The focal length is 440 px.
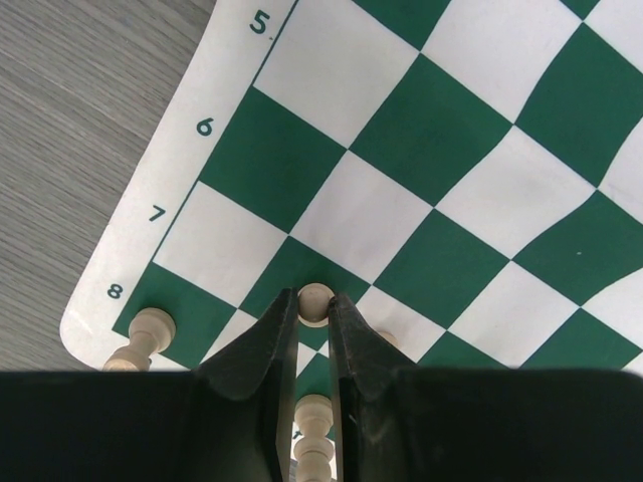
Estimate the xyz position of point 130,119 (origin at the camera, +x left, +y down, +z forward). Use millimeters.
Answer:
(63, -40, 144)

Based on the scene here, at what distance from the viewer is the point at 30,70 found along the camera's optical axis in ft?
0.452

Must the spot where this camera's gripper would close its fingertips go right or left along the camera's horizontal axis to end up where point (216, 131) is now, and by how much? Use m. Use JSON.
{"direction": "left", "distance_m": 0.031}

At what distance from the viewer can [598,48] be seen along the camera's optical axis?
0.440 ft

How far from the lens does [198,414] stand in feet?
0.135

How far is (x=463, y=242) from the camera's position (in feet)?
0.519

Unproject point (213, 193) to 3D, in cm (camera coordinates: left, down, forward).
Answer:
(3.8, -1.7, 15.2)

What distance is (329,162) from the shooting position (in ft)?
0.483

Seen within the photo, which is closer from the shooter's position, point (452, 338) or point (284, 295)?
point (284, 295)

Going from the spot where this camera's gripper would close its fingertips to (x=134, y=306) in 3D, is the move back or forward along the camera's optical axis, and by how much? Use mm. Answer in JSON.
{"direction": "forward", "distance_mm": 20}

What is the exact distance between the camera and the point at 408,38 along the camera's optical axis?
5.22 inches

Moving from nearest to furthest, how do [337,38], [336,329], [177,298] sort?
[336,329] < [337,38] < [177,298]

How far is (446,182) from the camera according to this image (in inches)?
5.89

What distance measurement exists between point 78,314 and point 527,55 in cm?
18.6

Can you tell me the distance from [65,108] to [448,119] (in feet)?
0.412

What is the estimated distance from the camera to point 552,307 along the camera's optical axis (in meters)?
0.169

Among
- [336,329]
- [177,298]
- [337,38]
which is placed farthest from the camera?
[177,298]

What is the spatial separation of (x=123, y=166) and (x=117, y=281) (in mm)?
45

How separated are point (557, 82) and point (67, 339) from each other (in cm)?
20.3

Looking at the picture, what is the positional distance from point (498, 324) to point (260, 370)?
124 millimetres

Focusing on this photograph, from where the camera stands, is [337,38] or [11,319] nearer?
[337,38]

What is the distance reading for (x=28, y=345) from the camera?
17.8 centimetres

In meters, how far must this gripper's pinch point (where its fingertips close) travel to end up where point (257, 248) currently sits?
0.028

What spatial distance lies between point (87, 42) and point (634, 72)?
0.564 ft

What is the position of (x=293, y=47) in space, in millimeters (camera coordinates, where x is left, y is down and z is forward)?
(9, -59, 134)

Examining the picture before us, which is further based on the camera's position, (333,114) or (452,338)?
(452,338)

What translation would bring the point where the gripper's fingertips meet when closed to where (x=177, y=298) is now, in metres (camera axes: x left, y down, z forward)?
(0.052, 0.003, 0.019)
